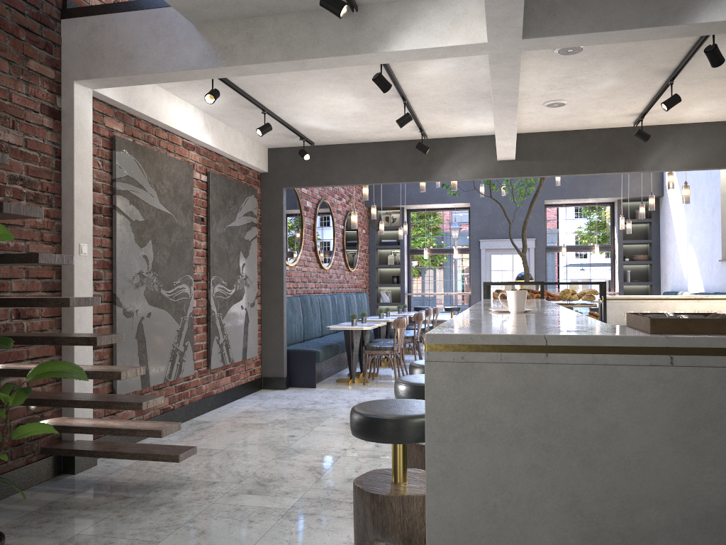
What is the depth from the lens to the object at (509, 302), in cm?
279.6
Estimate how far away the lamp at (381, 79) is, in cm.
469.1
